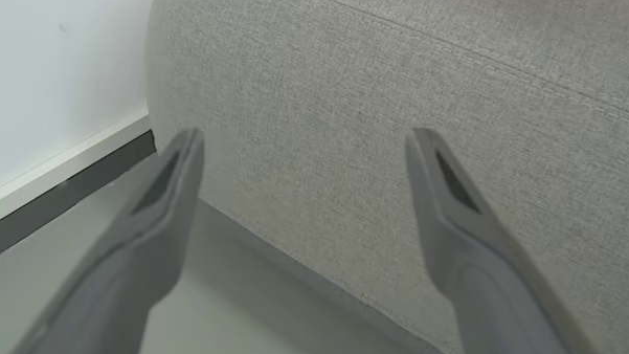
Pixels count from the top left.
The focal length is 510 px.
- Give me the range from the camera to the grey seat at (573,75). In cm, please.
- roughly 26.8 cm
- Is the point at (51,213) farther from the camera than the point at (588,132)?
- yes
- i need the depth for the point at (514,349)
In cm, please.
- roughly 7.1 cm
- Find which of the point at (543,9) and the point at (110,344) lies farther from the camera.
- the point at (543,9)
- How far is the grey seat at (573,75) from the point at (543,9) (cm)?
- roughly 4.7 cm
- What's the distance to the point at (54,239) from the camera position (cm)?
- roughly 52.8 cm
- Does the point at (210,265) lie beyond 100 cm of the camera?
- no
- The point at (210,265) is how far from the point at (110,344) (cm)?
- roughly 46.9 cm
